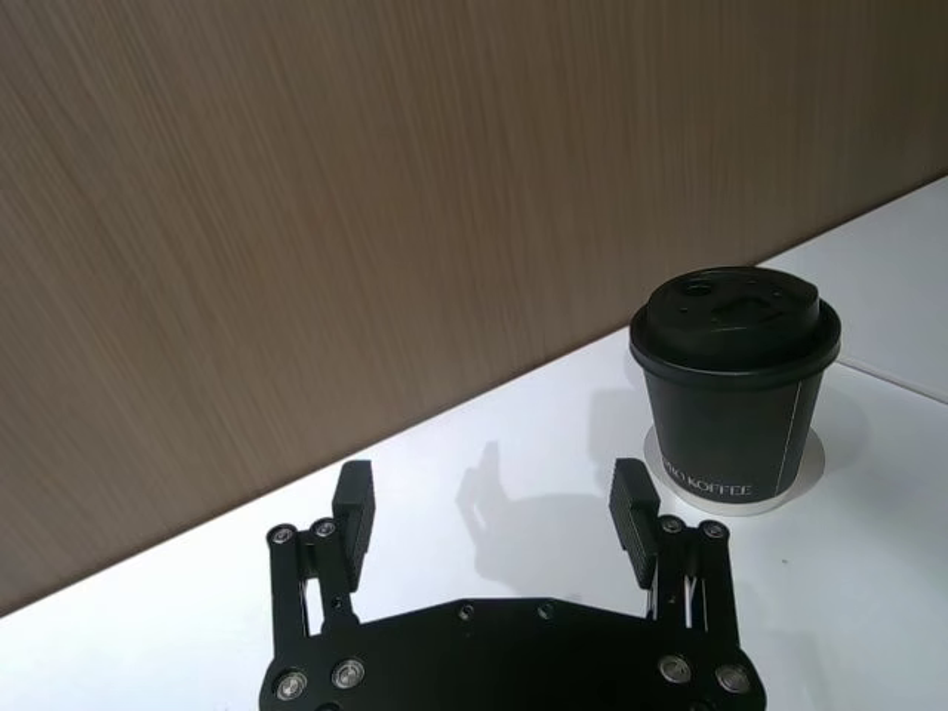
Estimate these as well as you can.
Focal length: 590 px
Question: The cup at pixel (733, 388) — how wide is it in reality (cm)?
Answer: About 8.2 cm

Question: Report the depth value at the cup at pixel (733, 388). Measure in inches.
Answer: About 8.7 in

